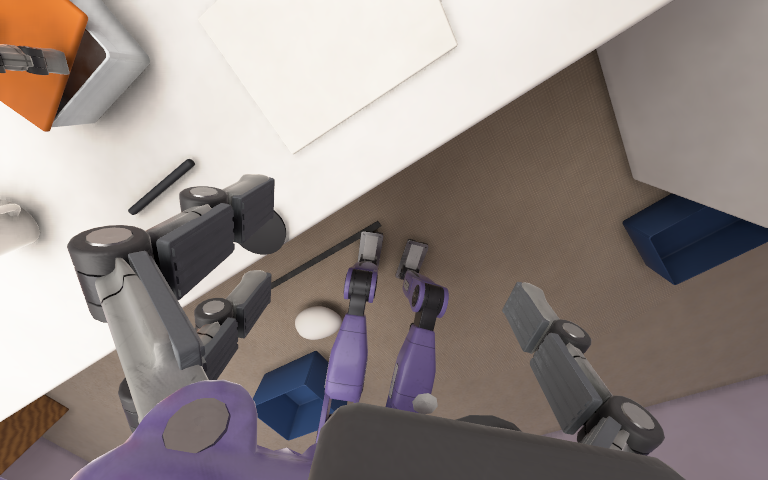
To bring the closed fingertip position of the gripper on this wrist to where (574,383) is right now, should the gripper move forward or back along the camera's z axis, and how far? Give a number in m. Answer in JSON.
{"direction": "back", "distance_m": 0.052}

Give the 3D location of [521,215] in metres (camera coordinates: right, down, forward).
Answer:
(0.575, -0.103, 1.202)

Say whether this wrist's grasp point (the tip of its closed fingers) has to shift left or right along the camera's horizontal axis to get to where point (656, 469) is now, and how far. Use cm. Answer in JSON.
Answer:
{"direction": "right", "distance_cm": 1.7}

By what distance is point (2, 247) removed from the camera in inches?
17.33

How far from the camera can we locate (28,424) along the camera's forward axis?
1.855 meters

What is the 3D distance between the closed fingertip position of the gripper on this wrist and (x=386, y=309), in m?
1.361

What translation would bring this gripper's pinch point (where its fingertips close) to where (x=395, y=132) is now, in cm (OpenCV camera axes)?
(1.1, -16.1, 23.2)

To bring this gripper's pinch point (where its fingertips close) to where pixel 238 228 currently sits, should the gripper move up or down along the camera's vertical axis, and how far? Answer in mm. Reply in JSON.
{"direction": "up", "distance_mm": 21}

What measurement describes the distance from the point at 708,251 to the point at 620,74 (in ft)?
2.738

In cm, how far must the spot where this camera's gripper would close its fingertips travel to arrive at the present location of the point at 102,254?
11.3

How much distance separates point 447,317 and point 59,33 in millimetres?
1480

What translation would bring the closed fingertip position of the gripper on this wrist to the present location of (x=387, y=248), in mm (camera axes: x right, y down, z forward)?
(11, 22, 1156)

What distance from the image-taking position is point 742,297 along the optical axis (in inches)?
52.02

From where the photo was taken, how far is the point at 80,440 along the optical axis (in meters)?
2.233

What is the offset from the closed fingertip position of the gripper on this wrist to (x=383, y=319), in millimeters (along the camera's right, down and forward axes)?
(-7, 399, 1349)

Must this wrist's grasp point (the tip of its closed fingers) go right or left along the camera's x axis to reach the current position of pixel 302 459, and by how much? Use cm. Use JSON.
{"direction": "left", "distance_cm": 1.7}

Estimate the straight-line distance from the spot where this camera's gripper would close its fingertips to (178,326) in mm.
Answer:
109

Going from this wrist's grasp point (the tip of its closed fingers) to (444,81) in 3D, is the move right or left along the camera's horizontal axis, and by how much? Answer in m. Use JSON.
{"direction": "right", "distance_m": 0.070}

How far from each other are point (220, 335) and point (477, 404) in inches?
79.71

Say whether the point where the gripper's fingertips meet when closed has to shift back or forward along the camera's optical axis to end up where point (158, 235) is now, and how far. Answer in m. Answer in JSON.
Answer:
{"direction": "back", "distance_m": 0.073}
